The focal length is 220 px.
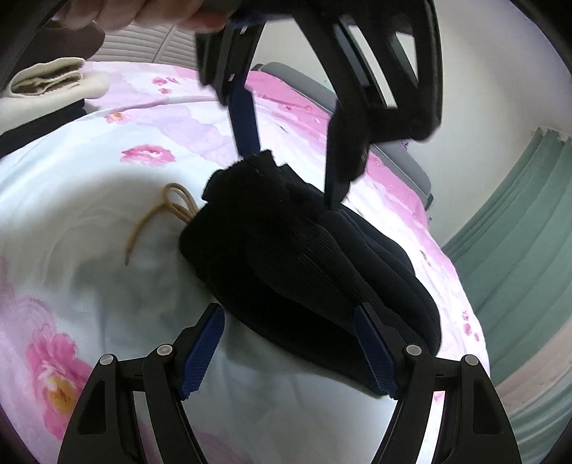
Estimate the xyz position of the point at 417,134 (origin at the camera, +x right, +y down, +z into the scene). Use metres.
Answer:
(0.045, -0.039, 0.061)

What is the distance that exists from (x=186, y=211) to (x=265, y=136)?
0.33 metres

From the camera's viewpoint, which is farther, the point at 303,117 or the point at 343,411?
the point at 303,117

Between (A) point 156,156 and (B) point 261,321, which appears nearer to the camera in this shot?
(B) point 261,321

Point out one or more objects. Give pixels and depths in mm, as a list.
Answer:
- tan drawstring (177, 212): 179 mm

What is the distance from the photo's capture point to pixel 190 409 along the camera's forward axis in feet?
0.30

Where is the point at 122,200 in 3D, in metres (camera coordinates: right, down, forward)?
(-0.152, -0.039, 0.150)

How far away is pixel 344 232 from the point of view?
14.1cm

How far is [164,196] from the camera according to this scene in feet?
0.60

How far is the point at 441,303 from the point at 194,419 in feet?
1.97

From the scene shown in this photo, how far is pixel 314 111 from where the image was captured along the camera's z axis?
1.16 meters

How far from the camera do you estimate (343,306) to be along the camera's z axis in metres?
0.12

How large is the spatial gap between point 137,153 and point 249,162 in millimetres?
177

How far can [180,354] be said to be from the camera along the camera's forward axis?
0.213 ft

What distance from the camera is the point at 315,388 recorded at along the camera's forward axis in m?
0.15

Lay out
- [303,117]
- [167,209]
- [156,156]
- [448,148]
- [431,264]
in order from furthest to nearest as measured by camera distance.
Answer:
[448,148] > [303,117] > [431,264] > [156,156] > [167,209]

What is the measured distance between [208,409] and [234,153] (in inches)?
13.58

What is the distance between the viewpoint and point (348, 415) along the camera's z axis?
0.14 m
